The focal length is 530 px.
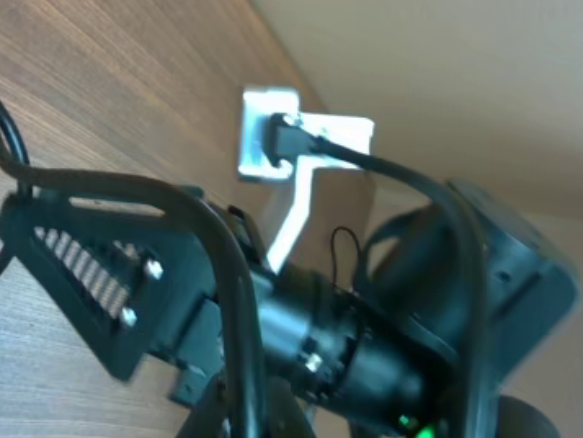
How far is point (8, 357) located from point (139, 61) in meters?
0.267

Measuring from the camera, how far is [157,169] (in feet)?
1.643

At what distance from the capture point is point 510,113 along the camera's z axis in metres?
0.693

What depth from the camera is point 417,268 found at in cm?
22.2

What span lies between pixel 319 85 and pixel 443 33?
217 mm

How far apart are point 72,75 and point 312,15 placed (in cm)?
30.4

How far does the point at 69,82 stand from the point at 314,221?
0.507m

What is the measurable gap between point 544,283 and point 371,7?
427mm

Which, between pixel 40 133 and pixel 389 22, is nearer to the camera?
pixel 40 133

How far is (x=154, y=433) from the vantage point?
1.861 feet

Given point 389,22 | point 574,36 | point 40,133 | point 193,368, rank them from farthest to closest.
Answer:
point 389,22, point 574,36, point 40,133, point 193,368

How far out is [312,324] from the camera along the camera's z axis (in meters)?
0.226

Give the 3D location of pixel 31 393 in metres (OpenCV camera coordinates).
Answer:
(-0.210, 0.141, 0.413)

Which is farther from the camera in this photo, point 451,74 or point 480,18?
point 451,74

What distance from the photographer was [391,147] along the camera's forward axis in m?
0.892

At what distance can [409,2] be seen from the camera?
0.538 metres

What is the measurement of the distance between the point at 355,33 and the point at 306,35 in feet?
0.201

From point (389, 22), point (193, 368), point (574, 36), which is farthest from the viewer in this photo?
point (389, 22)

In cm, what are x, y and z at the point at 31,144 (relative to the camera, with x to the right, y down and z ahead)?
(-19.2, -5.5, 37.6)

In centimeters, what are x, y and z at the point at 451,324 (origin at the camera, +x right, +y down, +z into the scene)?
(6.4, 4.2, 21.9)

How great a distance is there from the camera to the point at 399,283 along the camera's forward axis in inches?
8.92

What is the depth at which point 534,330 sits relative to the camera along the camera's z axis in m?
0.218

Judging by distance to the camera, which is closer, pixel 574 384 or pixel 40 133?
pixel 40 133
